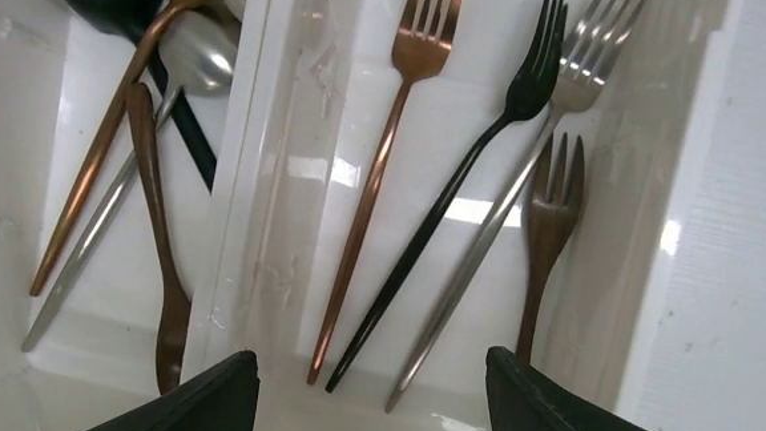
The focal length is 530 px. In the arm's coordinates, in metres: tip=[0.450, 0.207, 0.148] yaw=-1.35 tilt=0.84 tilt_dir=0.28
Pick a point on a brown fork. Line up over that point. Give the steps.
Brown fork: pixel (430, 19)
Going straight down, the gripper lands at: (395, 323)
Error right in the picture ~ 0.019 m
Error up in the picture ~ 0.142 m
Picture right, in the arm's axes = (cos(yaw), sin(yaw)) = (cos(-1.35), sin(-1.35)) = (0.219, -0.976)
Picture up, in the arm's axes = (-sin(yaw), cos(yaw)) = (0.976, 0.219)
Move = error right * picture right + error up * picture up = 0.019 * (0.219, -0.976) + 0.142 * (0.976, 0.219) = (0.143, 0.013) m
New position = tip + move = (0.450, 0.207) + (0.143, 0.013) = (0.593, 0.220) m
Length of the move = sqrt(0.143**2 + 0.013**2) = 0.144 m
Lined up before the move (within 0.02 m)? 0.144 >= 0.02, so no
